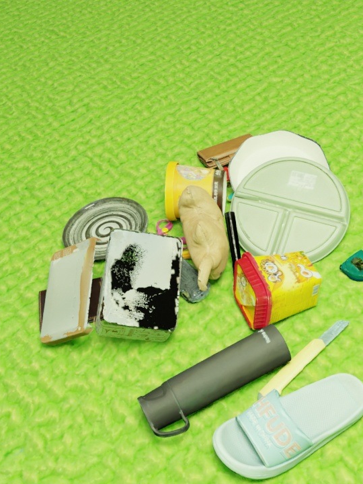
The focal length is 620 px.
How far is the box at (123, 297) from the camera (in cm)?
106.6
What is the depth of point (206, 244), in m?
1.068
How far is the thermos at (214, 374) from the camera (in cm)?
96.3
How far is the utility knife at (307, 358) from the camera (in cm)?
99.6
